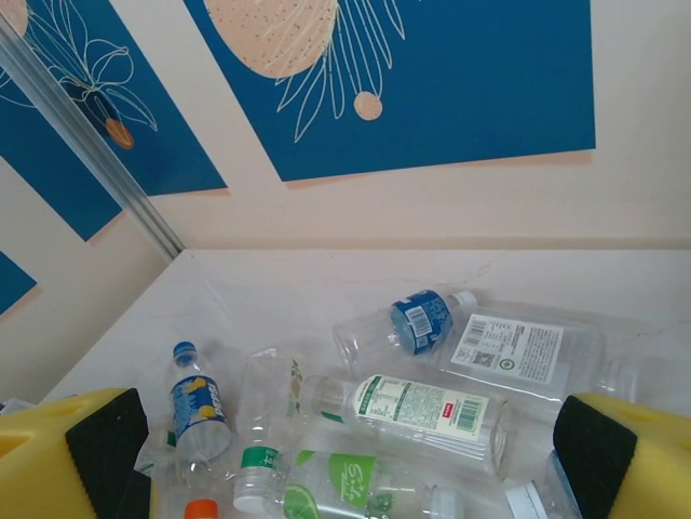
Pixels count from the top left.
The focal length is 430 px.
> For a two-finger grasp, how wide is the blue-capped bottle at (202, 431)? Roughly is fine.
5 cm
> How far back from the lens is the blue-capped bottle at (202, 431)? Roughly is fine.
43 cm
